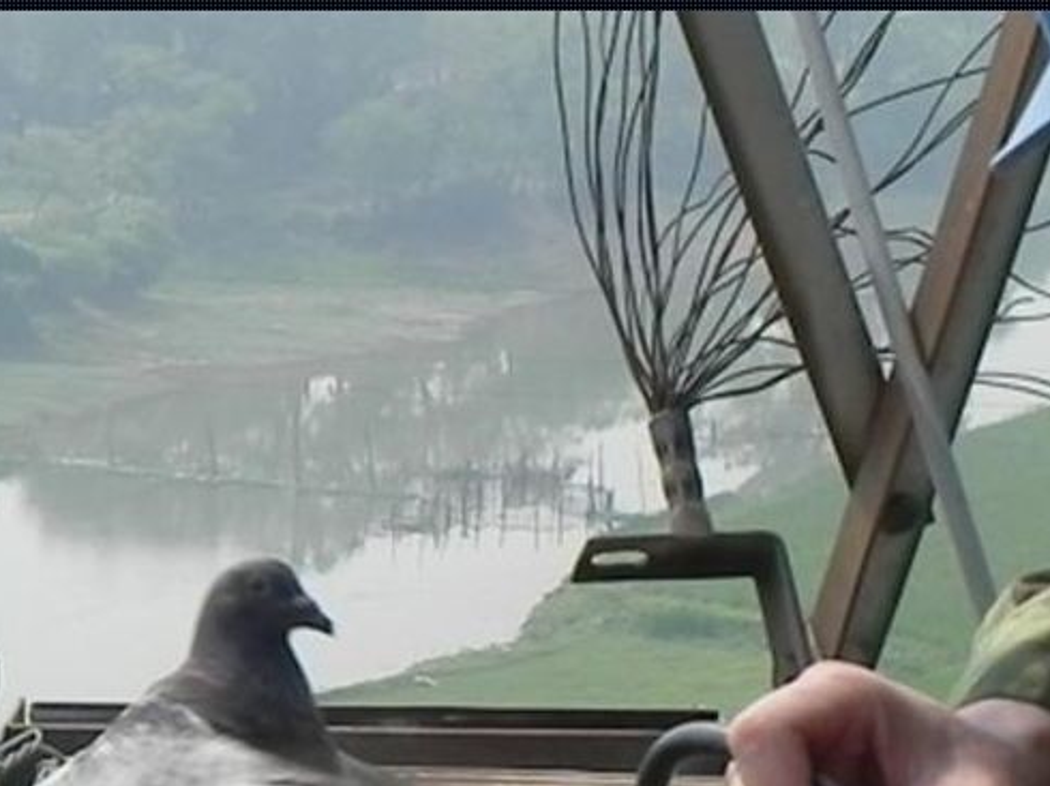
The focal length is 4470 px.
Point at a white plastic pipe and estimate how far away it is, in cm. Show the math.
Position in the image: (896, 320)
Opposite edges: (802, 11), (982, 613)
Apparent span = √((982 − 802)² + (613 − 11)²) = 628 px
True span ≈ 39.7 cm
Depth = focal length × true span ÷ apparent span = 4470 × 39.7 ÷ 628 = 282.6 cm
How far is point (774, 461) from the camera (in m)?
3.522
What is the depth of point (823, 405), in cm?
340.5
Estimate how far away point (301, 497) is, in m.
3.289
